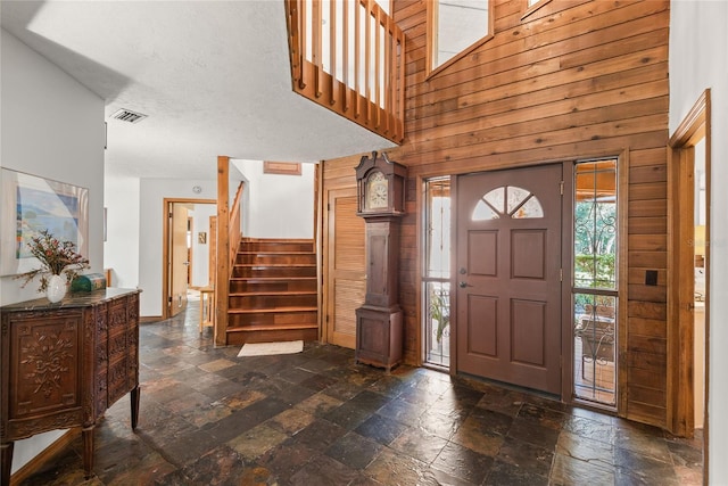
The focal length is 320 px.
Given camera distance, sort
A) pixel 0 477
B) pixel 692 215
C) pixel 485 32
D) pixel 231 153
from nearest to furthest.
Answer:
pixel 0 477
pixel 692 215
pixel 485 32
pixel 231 153

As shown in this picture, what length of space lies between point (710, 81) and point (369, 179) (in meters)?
2.51

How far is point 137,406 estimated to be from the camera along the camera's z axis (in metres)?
2.22

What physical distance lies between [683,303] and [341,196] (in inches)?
128

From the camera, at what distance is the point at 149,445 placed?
205 centimetres

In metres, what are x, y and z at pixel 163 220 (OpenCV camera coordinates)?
(-3.30, -0.37, 5.26)

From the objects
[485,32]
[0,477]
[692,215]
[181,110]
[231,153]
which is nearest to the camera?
[0,477]

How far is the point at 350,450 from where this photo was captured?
6.60 ft

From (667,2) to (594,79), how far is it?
0.58 metres

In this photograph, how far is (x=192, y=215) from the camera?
29.0 feet

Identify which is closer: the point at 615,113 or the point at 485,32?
the point at 615,113

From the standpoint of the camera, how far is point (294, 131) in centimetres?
313

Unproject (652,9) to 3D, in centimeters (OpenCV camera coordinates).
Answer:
(206, -166, 229)

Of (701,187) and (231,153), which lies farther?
(231,153)

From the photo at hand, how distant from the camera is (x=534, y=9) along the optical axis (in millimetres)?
2723

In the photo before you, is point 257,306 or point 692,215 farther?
point 257,306

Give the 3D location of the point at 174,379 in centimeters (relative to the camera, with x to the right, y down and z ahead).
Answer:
(-179, 129, 303)

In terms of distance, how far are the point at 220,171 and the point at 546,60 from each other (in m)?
3.67

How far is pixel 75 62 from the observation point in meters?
1.97

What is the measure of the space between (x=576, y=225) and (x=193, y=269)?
9058 millimetres

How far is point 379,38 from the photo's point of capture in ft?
10.4

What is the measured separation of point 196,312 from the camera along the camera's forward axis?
19.3 ft

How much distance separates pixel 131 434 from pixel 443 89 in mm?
3839
